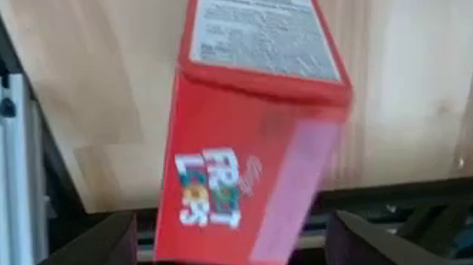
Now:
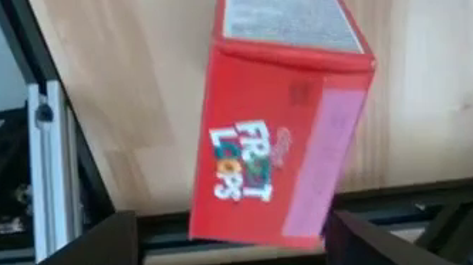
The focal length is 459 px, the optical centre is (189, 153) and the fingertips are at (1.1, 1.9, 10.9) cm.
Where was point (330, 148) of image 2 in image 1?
[301, 177]
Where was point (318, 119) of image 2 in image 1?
[290, 150]
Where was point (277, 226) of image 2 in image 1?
[245, 251]
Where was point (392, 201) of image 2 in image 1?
[365, 203]
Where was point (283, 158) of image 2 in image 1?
[252, 186]
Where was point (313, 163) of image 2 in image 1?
[283, 192]
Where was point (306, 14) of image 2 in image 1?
[281, 32]
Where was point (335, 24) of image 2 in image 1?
[312, 45]
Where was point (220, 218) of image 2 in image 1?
[185, 243]
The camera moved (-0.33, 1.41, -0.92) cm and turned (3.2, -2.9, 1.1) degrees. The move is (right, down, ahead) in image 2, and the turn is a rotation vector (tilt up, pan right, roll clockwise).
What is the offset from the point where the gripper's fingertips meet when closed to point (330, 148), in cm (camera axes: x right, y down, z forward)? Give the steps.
Match in image 1: (301, 177)
Lens distortion: small
With the camera's turn undone = (301, 177) rotated by (-3.2, 2.9, -1.1) degrees = (327, 201)
Parallax in y = 201 - 148 = 53 px
Pixels from centre = 201 - 153 = 48 px
Depth = (focal length · move down - pixels from centre · move ahead) / parallax = (459 · 1.41 - 48 · (-0.92)) / 53 = (647.19 - (-44.16)) / 53 = 691.35 / 53 = 13.0 cm
Right of the camera = (x - centre x) · depth / focal length = (330 - 189) · 13.0 / 459 = 4.0 cm
Down from the camera = (y - centre y) · depth / focal length = (148 - 153) · 13.0 / 459 = -0.1 cm
From the fingertips = (right, down, depth) - fingertips = (4.0, -0.1, 13.0) - (1.1, 1.9, 10.9) = (2.9, -2.0, 2.1) cm
Between the fingers? no
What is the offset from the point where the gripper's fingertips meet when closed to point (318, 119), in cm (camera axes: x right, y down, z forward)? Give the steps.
Match in image 1: (290, 150)
Lens distortion: small
With the camera's turn undone = (290, 150) rotated by (-3.2, 2.9, -1.1) degrees = (315, 174)
Parallax in y = 174 - 119 = 55 px
Pixels from centre = 174 - 153 = 21 px
Depth = (focal length · move down - pixels from centre · move ahead) / parallax = (459 · 1.41 - 21 · (-0.92)) / 55 = (647.19 - (-19.32)) / 55 = 666.51 / 55 = 12.1 cm
Right of the camera = (x - centre x) · depth / focal length = (318 - 189) · 12.1 / 459 = 3.4 cm
Down from the camera = (y - centre y) · depth / focal length = (119 - 153) · 12.1 / 459 = -0.9 cm
From the fingertips = (right, down, depth) - fingertips = (3.4, -0.9, 12.1) - (1.1, 1.9, 10.9) = (2.3, -2.8, 1.2) cm
Between the fingers? no
